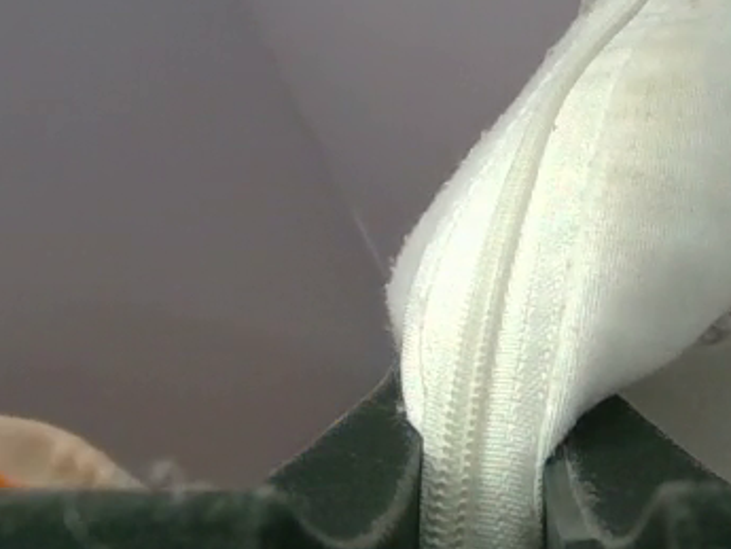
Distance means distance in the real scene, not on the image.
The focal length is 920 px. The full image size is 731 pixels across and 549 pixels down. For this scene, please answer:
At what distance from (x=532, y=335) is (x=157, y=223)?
729 mm

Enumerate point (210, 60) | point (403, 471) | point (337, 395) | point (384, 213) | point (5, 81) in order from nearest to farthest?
point (403, 471) → point (5, 81) → point (210, 60) → point (384, 213) → point (337, 395)

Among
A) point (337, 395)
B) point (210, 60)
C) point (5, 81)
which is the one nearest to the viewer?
point (5, 81)

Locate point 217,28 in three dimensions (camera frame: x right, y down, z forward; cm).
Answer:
(-12.2, -20.8, 79.5)

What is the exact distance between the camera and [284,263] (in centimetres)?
89.3

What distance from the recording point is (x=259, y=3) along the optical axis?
792mm

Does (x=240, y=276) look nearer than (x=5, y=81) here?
No

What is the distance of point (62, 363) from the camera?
77.8 centimetres

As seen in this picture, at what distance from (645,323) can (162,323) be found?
75.3cm

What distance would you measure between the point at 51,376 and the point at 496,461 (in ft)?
2.412

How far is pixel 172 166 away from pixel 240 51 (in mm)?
115

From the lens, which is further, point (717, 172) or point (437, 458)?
point (717, 172)

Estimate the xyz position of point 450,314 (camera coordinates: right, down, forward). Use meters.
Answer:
(0.010, 0.004, 0.104)

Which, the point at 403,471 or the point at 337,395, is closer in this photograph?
the point at 403,471

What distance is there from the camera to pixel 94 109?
0.748m

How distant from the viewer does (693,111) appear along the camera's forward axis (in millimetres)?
120

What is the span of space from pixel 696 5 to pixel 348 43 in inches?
24.78

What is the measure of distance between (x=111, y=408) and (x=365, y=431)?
754mm

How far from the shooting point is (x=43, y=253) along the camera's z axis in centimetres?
74.9

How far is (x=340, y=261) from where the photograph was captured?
0.935 metres

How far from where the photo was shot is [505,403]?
95 millimetres

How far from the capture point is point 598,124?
116 millimetres

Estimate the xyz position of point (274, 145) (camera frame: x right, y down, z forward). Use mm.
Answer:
(-80, -118, 857)
